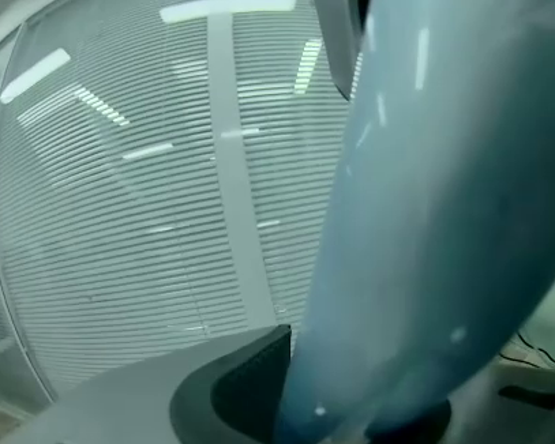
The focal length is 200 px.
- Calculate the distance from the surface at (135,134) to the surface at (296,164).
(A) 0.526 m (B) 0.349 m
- (A)
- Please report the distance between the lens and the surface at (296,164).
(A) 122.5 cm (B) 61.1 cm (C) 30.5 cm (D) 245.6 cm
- (B)
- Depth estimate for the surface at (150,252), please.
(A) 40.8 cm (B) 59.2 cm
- (B)
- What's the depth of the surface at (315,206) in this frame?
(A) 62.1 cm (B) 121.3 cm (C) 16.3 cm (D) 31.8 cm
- (A)
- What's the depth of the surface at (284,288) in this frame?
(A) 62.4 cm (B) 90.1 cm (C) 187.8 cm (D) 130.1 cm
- (A)
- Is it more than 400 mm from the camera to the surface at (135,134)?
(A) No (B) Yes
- (B)
